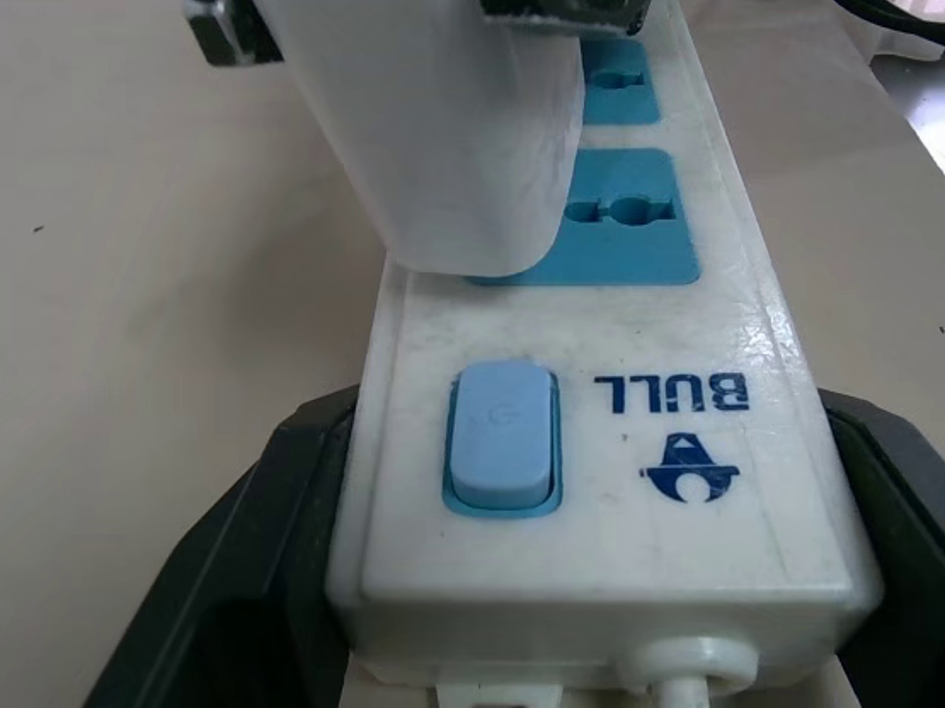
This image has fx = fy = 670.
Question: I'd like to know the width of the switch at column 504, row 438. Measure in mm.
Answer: Best guess: 12 mm.

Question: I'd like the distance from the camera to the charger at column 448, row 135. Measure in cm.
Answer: Maybe 6.3 cm.

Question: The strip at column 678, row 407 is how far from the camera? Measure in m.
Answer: The strip at column 678, row 407 sits about 0.080 m away.

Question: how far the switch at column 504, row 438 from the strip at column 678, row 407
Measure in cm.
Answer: approx 2.2 cm

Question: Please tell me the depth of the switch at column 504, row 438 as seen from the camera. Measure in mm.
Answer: It's 74 mm away.

